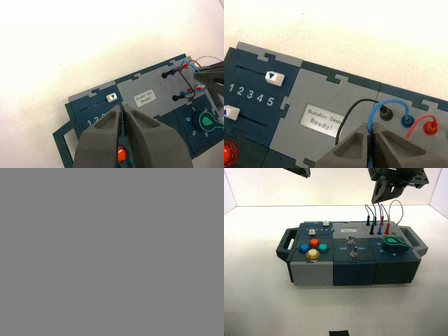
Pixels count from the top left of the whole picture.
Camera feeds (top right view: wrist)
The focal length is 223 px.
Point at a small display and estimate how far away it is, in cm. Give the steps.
Pixel: (321, 118)
Endpoints: (303, 113), (339, 127)
Apparent size = √((339 − 303)² + (127 − 113)²) = 39 px
Actual size ≈ 4.5 cm
Distance = focal length × actual size / apparent size = 223 × 4.5 / 39 = 25.7 cm
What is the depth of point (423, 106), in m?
0.224
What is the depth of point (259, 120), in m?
0.262
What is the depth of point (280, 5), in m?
0.394
